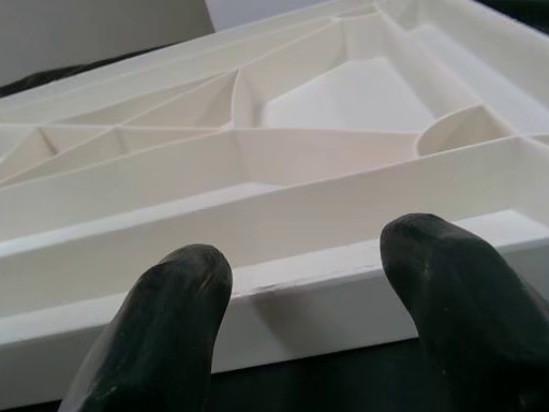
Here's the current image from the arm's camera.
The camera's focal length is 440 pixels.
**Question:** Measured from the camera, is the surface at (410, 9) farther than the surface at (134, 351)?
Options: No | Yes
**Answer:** Yes

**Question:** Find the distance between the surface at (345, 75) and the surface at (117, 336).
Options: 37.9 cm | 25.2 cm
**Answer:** 25.2 cm

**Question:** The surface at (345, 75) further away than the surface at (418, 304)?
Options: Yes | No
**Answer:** Yes

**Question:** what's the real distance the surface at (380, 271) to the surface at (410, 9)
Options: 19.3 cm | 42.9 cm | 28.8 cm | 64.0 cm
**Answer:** 28.8 cm

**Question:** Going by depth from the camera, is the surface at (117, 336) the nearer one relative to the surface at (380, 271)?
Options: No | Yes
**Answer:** Yes

